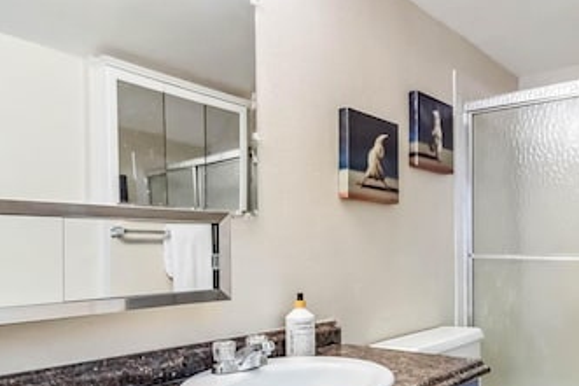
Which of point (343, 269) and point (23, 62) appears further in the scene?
point (343, 269)

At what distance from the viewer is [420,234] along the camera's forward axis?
2.27 metres

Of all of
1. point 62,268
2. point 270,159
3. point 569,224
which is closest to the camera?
point 62,268

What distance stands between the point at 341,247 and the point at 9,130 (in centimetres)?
106

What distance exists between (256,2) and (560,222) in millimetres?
1620

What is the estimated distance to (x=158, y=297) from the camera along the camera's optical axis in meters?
1.30

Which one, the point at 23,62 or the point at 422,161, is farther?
the point at 422,161

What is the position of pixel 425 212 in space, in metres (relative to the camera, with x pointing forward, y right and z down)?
(2.32, 0.62, 0.09)

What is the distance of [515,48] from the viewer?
2.68 meters

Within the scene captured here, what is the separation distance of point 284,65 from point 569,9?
139 cm

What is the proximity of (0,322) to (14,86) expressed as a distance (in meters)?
0.45

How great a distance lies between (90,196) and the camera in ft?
4.02

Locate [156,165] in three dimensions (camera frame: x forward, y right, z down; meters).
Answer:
(1.35, -0.30, -0.06)

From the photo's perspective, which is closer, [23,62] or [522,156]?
[23,62]

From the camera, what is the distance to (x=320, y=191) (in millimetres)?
1814

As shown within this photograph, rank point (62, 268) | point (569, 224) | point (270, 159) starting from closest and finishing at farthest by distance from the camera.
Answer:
point (62, 268) < point (270, 159) < point (569, 224)

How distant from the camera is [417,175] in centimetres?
228

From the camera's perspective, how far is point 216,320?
4.82 ft

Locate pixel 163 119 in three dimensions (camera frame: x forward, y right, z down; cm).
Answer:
(140, -29, -17)

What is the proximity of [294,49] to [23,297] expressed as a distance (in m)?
1.08

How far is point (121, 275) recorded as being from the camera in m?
1.26

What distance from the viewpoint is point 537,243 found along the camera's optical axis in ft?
7.67

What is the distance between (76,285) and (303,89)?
948 millimetres
